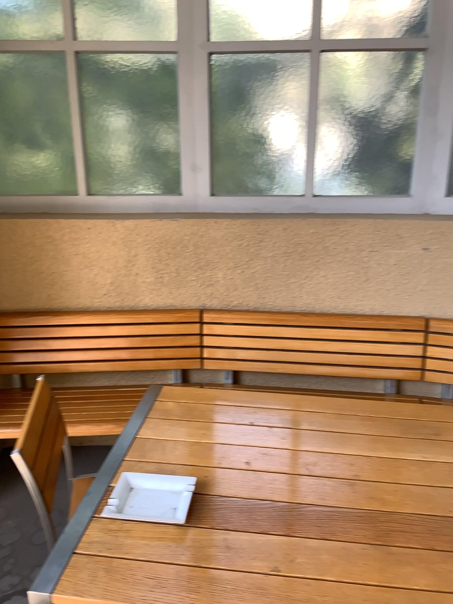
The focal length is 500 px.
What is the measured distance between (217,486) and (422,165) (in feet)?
5.87

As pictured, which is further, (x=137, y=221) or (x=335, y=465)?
(x=137, y=221)

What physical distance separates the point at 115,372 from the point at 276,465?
1.37 metres

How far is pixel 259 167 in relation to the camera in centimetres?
251

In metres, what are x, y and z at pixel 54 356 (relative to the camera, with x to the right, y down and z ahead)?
(-0.86, 0.31, 2.52)

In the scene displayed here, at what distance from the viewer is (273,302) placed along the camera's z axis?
2.52 metres

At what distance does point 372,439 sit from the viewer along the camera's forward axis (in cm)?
151

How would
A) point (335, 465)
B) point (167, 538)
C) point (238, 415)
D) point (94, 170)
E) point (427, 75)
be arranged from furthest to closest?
point (94, 170), point (427, 75), point (238, 415), point (335, 465), point (167, 538)

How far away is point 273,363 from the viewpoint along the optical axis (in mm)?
2521

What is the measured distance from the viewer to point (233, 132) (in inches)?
97.4

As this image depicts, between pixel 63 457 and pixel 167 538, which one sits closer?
pixel 167 538

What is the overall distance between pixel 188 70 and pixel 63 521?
2.10m

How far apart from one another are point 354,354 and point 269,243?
2.22ft

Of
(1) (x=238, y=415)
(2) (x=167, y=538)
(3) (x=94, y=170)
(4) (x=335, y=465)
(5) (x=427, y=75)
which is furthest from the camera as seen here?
(3) (x=94, y=170)

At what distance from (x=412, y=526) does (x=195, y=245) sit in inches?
63.4

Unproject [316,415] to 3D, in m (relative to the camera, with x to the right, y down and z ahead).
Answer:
(0.30, 0.39, 1.65)

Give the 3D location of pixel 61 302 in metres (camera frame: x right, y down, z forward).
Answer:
(-0.82, 0.03, 2.52)

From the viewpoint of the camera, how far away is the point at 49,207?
2.40 m

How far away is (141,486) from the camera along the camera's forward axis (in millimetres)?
1281

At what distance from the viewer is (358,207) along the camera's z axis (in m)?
2.44

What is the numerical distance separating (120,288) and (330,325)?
105 cm

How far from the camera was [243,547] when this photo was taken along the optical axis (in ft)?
3.64
